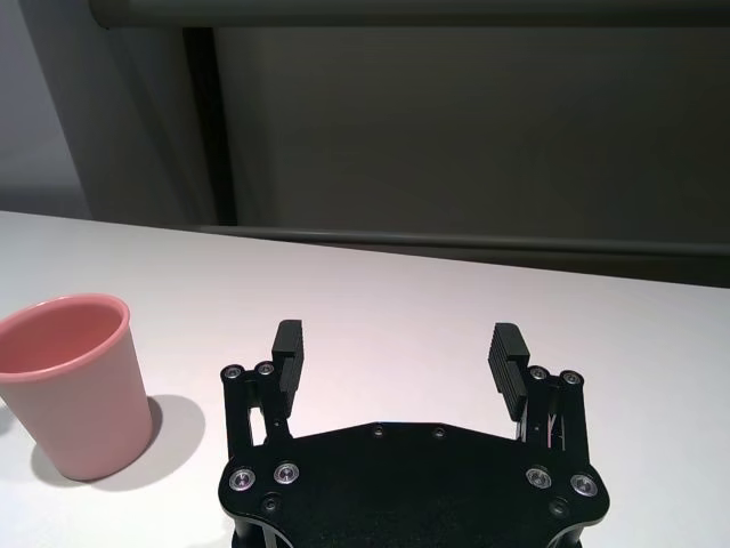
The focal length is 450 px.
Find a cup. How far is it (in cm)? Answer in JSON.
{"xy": [74, 400], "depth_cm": 21.4}
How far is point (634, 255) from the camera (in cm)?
75.9
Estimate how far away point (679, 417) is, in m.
0.278
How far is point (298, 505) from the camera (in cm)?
9.8
